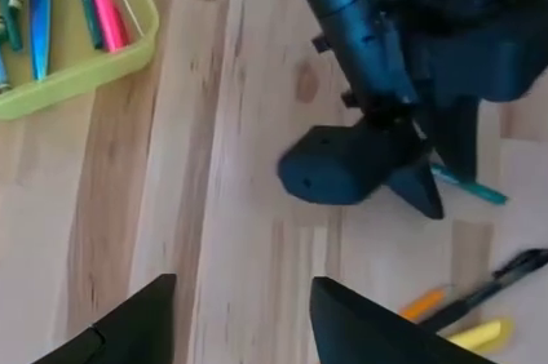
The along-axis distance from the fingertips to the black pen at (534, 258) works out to 18cm.
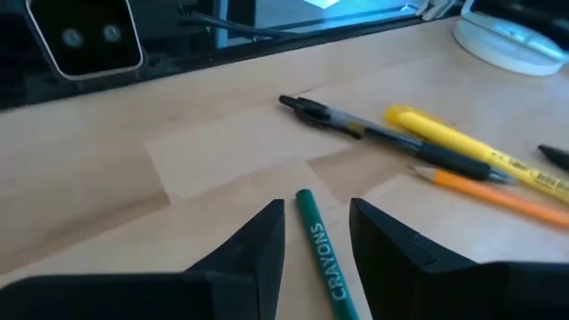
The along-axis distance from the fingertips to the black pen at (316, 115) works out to 8cm.
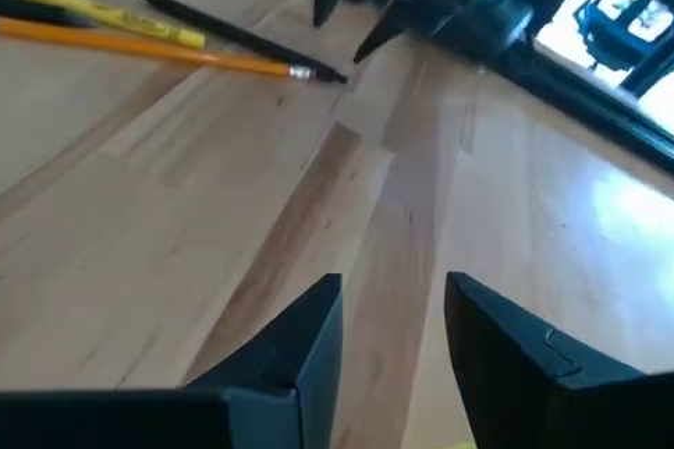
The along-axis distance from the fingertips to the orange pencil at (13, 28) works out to 15cm.
